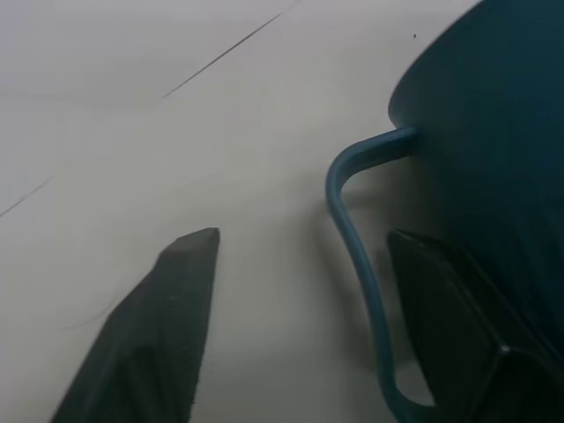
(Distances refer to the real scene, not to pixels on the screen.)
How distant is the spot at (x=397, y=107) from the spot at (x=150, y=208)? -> 8.2 cm
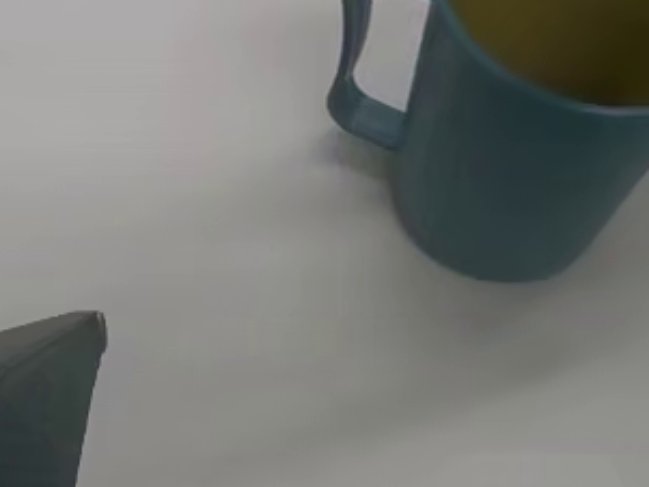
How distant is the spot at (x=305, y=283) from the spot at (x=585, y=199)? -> 9.1 cm
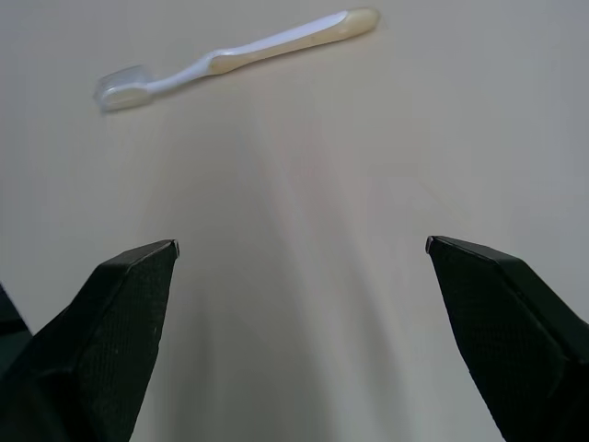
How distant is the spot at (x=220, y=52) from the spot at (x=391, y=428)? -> 23.7 cm
